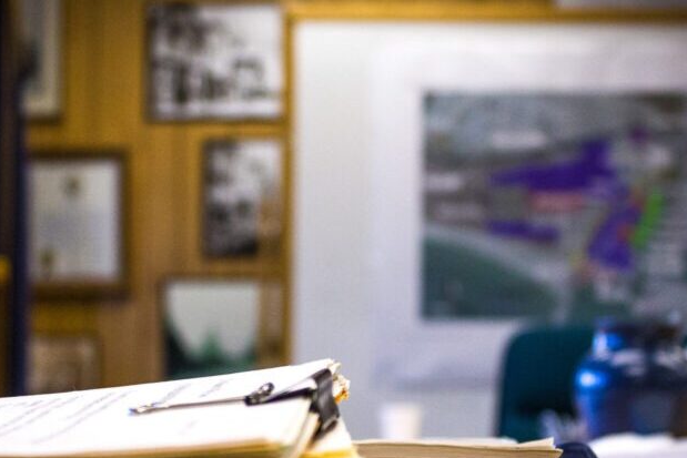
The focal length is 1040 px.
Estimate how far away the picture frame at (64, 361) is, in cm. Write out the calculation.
Edge pixels: (29, 363), (99, 363)
Real size ≈ 22.4 cm
Apparent size = 99 - 29 = 70 px
Depth = focal length * real size / apparent size = 1040 * 22.4 / 70 = 332.8 cm
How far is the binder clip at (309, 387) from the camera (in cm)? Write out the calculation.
Edge pixels: (129, 414), (339, 370)
Real size ≈ 8.1 cm
Apparent size = sqrt((339 - 129)^2 + (414 - 370)^2) = 215 px
Depth = focal length * real size / apparent size = 1040 * 8.1 / 215 = 39.2 cm
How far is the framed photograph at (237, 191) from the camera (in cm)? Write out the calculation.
Edge pixels: (242, 137), (242, 259)
Real size ≈ 38.8 cm
Apparent size = 259 - 137 = 122 px
Depth = focal length * real size / apparent size = 1040 * 38.8 / 122 = 330.8 cm
